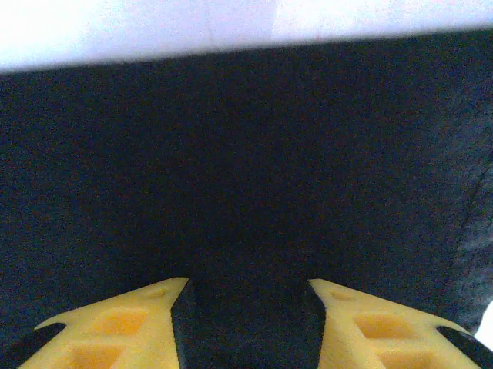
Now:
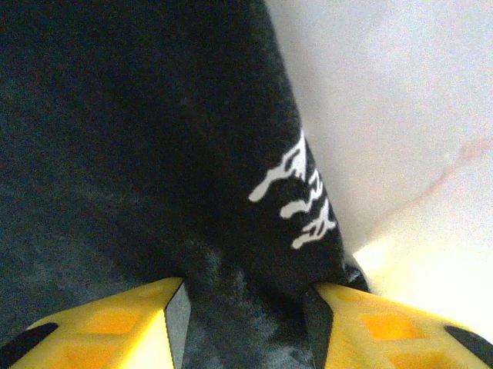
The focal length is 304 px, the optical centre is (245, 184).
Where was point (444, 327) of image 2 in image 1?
on the gripper
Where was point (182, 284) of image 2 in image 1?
on the gripper
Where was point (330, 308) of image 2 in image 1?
on the gripper
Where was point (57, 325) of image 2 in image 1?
on the gripper
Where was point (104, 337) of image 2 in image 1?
on the gripper
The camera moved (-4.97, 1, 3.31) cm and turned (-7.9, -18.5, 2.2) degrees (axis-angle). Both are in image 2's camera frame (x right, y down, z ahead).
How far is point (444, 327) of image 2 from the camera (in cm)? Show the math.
In image 1: it moves with the camera, so can't triangulate
Depth ≈ 6.2 cm
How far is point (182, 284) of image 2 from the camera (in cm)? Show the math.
In image 1: it moves with the camera, so can't triangulate
Depth ≈ 8.7 cm
